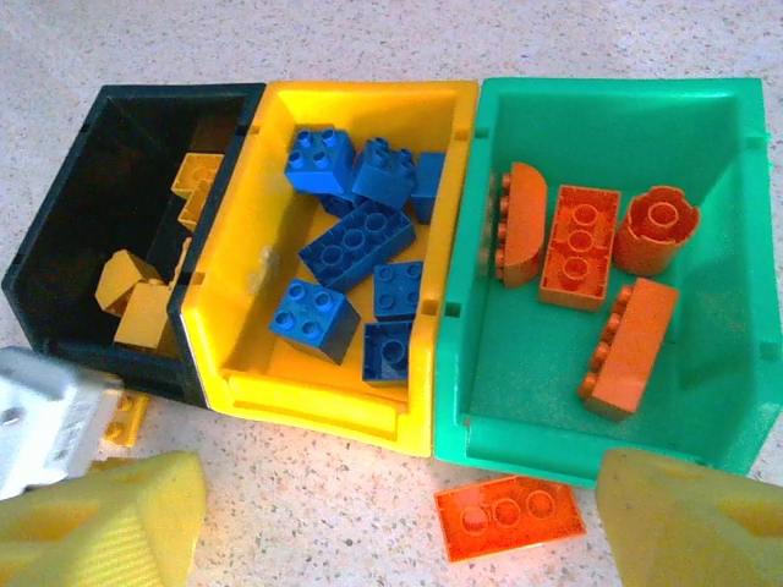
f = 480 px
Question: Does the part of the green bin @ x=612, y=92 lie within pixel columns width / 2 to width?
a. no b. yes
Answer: b. yes

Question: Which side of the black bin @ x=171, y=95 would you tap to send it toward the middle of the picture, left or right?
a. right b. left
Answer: b. left

